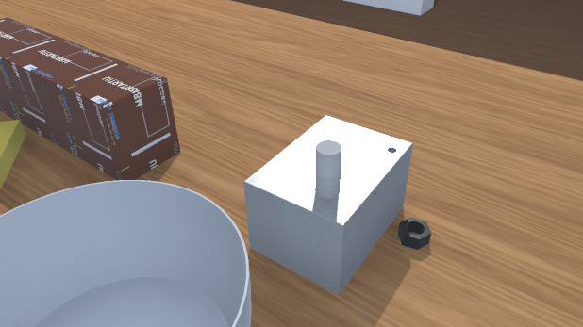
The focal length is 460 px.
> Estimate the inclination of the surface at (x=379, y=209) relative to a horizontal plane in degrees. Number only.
90
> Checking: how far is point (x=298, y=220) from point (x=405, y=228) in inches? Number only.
3.4
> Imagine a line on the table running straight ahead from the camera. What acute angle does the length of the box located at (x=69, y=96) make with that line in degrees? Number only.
52
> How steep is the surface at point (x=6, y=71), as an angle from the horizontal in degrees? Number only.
90
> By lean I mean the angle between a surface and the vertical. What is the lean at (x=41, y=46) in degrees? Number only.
90
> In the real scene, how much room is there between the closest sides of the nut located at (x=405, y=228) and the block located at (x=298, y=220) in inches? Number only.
0.3
